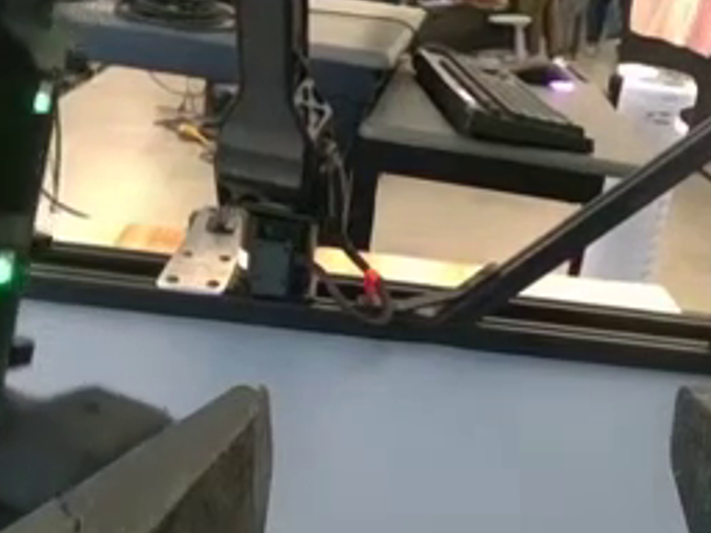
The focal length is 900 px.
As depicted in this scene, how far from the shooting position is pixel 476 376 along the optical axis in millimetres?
638

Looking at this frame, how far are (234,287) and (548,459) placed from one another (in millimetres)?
269

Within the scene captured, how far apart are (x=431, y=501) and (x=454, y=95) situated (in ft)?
2.377

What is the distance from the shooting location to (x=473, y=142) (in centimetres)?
105.7

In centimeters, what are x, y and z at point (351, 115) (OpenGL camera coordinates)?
(-0.4, 17.9, -106.8)

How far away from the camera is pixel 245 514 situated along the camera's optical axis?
94mm

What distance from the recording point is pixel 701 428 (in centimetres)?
9.6

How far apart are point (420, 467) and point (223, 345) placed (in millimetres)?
181

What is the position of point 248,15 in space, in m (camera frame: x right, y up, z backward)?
(-0.066, 0.157, -0.567)

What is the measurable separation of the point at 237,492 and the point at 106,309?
23.33 inches

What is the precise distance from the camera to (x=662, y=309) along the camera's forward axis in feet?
2.512

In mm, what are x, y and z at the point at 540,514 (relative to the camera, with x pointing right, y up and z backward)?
(103, -138, -494)

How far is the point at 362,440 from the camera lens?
542 mm

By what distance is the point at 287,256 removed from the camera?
0.667 metres

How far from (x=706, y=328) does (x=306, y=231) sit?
1.096ft

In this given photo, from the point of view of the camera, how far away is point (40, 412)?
0.283 metres

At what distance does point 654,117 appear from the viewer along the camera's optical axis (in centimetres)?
146.1
